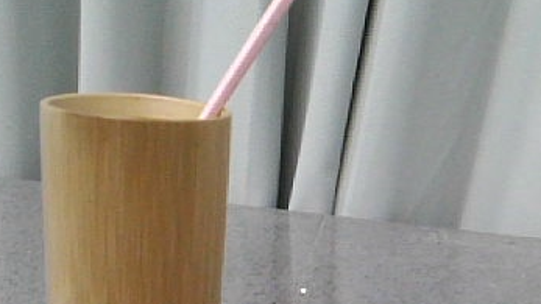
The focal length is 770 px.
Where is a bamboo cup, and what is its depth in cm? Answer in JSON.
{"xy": [134, 169], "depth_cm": 31.3}
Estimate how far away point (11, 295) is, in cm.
45.4
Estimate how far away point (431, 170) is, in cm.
70.4
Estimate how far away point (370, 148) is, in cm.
67.7
